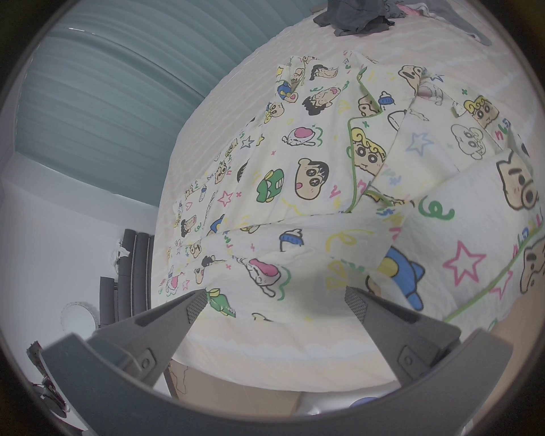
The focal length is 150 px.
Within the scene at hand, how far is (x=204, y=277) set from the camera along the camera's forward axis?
7.34 inches

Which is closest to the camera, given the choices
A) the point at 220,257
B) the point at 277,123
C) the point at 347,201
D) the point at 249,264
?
the point at 347,201

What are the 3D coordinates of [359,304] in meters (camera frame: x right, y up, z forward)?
(0.049, -0.049, 0.068)

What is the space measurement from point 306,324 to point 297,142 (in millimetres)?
209

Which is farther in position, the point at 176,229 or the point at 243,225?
the point at 176,229

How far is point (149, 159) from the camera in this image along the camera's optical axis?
1.32m

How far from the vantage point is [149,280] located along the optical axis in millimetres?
1308

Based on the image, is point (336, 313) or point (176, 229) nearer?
point (336, 313)

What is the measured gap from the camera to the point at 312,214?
13.6 cm

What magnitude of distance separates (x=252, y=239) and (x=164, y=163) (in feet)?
6.36

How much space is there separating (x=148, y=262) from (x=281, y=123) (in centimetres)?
205.3

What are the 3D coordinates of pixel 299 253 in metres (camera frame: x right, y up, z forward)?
(0.023, -0.030, 0.119)

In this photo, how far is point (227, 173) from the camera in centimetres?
24.8

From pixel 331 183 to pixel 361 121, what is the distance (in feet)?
0.23

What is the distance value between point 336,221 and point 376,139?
0.305ft

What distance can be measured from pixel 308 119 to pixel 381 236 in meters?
0.18

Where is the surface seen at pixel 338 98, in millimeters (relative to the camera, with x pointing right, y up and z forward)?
(88, 160, 153)

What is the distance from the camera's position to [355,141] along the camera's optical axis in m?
0.12

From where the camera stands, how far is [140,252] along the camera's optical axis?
4.521 ft

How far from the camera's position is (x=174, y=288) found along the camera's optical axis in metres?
0.23

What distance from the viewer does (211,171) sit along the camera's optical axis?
302 mm

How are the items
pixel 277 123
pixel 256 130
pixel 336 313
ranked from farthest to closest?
pixel 256 130 > pixel 277 123 > pixel 336 313

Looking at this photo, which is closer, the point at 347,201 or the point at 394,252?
the point at 394,252
